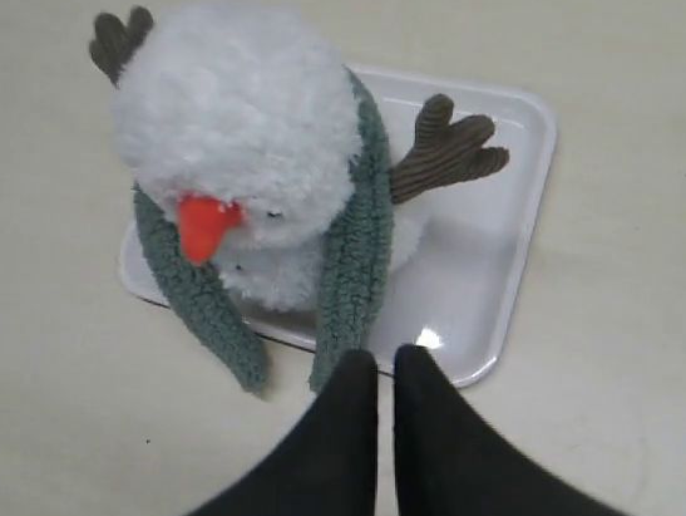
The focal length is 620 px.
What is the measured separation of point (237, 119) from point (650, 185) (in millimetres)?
267

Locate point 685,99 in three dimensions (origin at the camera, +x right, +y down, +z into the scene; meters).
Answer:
(0.216, -0.100, 0.386)

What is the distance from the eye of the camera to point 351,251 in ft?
0.96

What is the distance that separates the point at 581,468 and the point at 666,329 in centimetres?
9.2

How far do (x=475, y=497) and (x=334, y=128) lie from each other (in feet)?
0.66

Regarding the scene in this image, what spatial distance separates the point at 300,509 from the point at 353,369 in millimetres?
42

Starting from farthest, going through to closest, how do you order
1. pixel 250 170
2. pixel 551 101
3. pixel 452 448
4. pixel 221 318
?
pixel 551 101, pixel 221 318, pixel 250 170, pixel 452 448

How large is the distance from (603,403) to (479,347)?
0.07 meters

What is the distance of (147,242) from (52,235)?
0.576 feet

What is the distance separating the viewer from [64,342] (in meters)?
0.43

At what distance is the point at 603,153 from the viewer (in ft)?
1.27

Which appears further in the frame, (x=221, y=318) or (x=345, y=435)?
(x=221, y=318)

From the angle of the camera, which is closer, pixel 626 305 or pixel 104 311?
pixel 626 305

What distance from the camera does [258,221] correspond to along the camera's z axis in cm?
26.3

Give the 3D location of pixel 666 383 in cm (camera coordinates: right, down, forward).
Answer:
(17.7, 6.9, 33.7)

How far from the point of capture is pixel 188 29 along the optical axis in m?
0.24

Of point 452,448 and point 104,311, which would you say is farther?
point 104,311

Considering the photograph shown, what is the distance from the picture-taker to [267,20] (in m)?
0.24

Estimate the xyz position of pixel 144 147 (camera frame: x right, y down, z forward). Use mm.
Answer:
(-77, -43, 242)

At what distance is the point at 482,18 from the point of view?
17.29 inches

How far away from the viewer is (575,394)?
34.6 centimetres

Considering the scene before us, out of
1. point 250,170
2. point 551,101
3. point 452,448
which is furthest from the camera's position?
point 551,101

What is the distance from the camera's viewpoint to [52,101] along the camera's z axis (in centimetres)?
49.9
